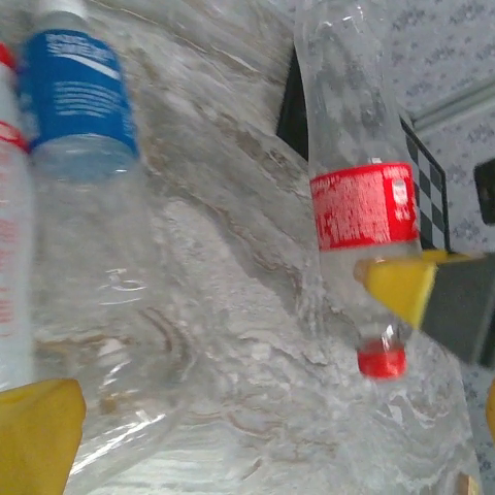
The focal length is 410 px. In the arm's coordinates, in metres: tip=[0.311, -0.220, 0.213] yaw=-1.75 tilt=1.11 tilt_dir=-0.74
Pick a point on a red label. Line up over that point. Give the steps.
Red label: at (365, 206)
Spot straight below the gripper: (17, 412)
Gap right in the picture ≈ 0.100 m
Gap up in the picture ≈ 0.104 m
Picture right, in the arm's axes = (cos(yaw), sin(yaw)) = (cos(-1.75), sin(-1.75)) = (-0.178, -0.984)
Picture up, in the arm's axes = (-sin(yaw), cos(yaw)) = (0.984, -0.178)
Move = gap right * picture right + gap up * picture up = 0.100 * (-0.178, -0.984) + 0.104 * (0.984, -0.178) = (0.085, -0.117) m
Goal = tip + move = (0.311, -0.220) + (0.085, -0.117) = (0.396, -0.337) m
Distance to move = sqrt(0.085^2 + (-0.117)^2) = 0.145 m
Lined up already (within 0.02 m)? 0.145 >= 0.02, so no
